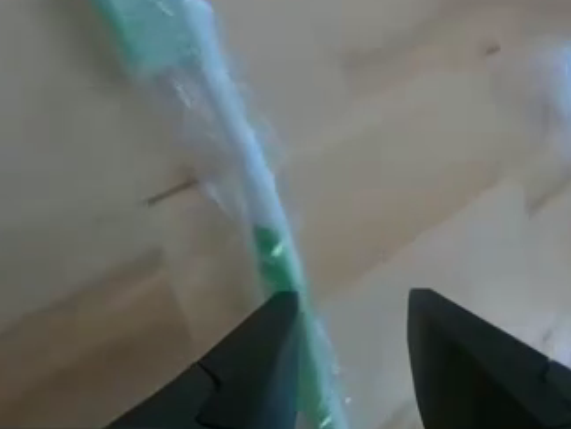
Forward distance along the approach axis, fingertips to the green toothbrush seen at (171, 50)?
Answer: 0.019m.
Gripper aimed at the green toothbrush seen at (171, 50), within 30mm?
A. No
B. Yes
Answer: A. No
